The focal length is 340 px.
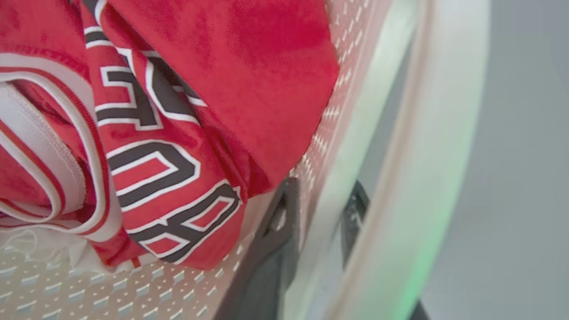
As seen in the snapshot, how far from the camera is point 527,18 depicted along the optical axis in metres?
0.292

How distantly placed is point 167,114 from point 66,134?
55 millimetres

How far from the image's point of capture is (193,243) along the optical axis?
0.159 meters

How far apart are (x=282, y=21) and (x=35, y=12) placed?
4.38 inches

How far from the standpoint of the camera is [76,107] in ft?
0.524

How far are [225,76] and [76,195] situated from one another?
0.322 feet

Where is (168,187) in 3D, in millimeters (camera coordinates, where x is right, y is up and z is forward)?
(-49, -12, 147)

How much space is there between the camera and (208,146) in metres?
0.154

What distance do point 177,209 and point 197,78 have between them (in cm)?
5.7

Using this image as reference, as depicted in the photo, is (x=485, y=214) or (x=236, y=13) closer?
(x=236, y=13)

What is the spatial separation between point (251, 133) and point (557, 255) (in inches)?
10.02

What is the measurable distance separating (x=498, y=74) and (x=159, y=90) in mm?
287

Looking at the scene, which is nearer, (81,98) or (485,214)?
(81,98)

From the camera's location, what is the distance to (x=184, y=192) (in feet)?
0.488

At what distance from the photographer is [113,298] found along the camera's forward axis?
0.188m

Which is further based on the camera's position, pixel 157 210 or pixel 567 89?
pixel 567 89

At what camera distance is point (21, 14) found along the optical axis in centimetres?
16.2

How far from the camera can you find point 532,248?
24.2 centimetres

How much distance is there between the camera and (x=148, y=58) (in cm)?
15.3

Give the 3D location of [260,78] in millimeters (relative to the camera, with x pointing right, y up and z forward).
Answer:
(-11, 36, 155)

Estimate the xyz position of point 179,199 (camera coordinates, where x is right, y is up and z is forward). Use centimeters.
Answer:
(-4.5, -1.7, 14.9)
